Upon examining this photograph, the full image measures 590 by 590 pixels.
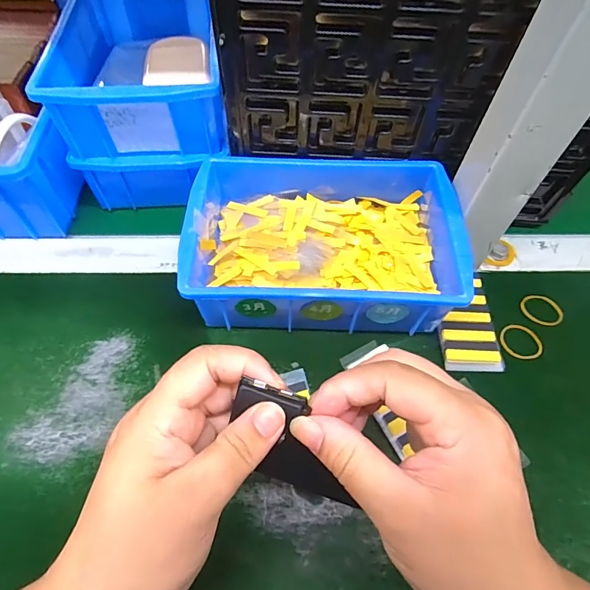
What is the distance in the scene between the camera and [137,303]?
320 millimetres

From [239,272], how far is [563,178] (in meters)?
0.286

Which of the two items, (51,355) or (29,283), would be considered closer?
(51,355)

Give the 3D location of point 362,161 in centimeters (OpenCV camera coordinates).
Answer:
(5.6, -11.0, 32.7)

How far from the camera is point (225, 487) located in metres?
0.155

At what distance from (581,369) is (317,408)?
0.244 meters

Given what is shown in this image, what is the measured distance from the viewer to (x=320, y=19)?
242mm

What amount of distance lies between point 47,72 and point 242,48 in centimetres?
15.6

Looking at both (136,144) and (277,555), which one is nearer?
(277,555)

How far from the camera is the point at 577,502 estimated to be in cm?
25.5

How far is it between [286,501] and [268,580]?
4.1 cm

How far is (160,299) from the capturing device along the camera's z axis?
0.321 m

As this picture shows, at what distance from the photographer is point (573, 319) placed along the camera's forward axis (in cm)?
32.2

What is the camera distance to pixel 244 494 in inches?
9.87

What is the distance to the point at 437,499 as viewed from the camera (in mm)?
143

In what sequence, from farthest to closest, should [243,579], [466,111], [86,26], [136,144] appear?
[86,26], [136,144], [466,111], [243,579]

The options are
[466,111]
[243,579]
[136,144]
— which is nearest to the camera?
[243,579]

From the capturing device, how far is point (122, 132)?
0.310 m

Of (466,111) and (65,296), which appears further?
(65,296)

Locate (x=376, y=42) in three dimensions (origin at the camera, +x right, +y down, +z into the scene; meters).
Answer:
(0.050, -0.155, 0.245)

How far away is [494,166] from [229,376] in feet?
0.697

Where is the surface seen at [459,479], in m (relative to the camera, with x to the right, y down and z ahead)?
(0.059, 0.066, 0.143)

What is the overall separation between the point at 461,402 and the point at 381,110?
223 mm
